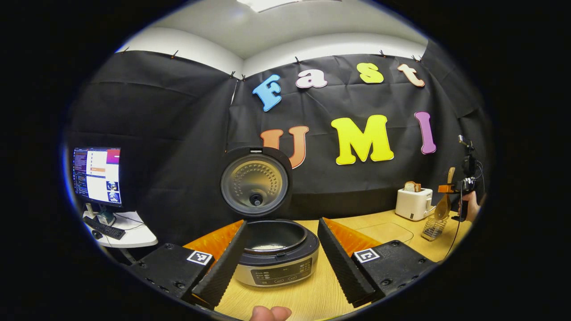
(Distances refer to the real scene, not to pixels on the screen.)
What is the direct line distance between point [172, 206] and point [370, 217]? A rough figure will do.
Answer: They're about 1119 mm apart.
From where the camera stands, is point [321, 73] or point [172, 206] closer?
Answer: Point [172, 206] sits closer.
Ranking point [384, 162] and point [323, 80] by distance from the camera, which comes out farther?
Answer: Point [323, 80] is the farther one.
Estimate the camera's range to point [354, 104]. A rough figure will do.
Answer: Looks like 664 mm.
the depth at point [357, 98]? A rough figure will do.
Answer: Close to 657 mm.
